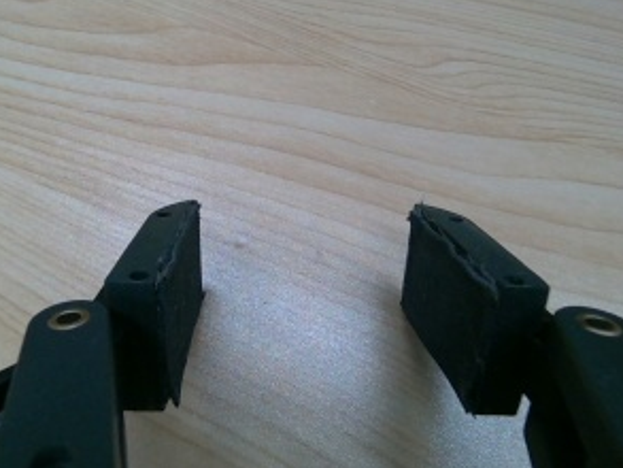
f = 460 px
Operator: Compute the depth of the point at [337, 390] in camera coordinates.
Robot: 9.8 centimetres.
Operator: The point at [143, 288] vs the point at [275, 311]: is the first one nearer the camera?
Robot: Yep.
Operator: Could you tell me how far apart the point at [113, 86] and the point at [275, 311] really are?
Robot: 9.6 centimetres.
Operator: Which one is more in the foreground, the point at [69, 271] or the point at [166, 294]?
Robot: The point at [166, 294].
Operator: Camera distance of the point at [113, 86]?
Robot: 14.5 centimetres.
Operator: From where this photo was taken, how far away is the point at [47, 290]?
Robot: 10.4 centimetres.
